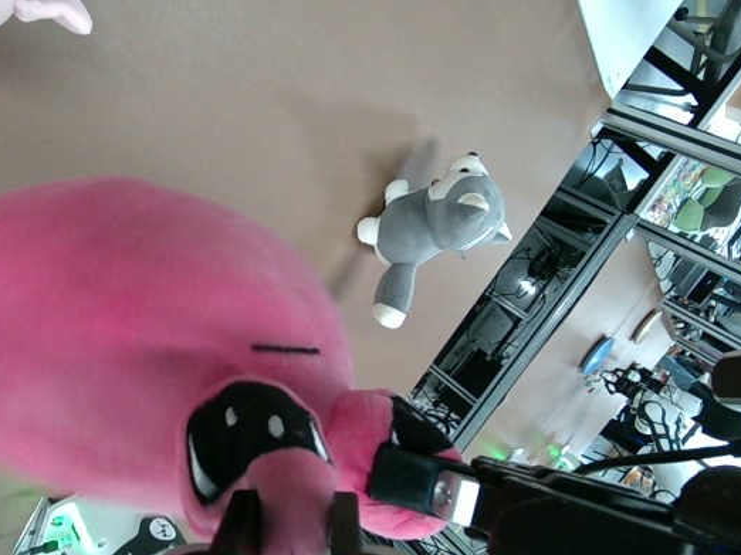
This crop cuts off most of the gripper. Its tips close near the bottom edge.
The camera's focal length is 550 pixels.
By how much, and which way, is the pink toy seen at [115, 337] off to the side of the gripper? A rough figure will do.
7 cm left or so.
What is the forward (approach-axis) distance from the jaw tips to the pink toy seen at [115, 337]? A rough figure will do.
4 cm more.
